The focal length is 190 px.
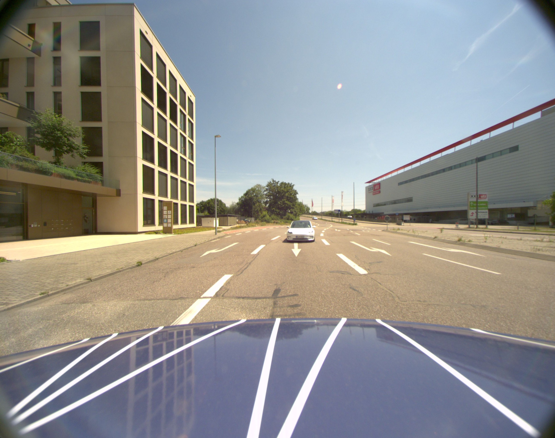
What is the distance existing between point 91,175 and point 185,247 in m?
14.1

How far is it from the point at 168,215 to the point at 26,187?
9.49 meters

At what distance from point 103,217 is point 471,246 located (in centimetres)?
2927

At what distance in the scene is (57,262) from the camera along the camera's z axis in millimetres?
7974

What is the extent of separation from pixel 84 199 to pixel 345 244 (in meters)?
25.1

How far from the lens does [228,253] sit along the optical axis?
385 inches

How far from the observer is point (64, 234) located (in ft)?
54.6

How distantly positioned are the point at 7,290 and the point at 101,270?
2056 millimetres

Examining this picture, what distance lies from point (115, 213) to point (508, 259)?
28119mm

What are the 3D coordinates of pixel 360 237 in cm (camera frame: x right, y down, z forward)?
(674, 138, 1603)

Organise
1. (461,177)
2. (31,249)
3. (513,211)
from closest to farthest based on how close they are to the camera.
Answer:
(31,249) < (513,211) < (461,177)

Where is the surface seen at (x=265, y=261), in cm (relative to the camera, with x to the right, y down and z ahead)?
(-52, 161, 774)

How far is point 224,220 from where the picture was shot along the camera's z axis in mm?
45304

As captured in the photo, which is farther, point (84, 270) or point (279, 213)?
point (279, 213)

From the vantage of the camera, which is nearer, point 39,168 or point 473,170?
point 39,168

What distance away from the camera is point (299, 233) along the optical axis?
1306 centimetres

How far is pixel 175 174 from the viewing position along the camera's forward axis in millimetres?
27123

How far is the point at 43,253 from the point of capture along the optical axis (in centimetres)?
980

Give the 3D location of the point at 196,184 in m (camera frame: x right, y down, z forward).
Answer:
(-14.33, -6.48, 33.97)

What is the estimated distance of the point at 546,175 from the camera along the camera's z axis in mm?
48565

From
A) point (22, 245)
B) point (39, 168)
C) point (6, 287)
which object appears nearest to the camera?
point (6, 287)

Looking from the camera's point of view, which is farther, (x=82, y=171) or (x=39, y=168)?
(x=82, y=171)

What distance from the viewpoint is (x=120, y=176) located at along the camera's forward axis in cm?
1958
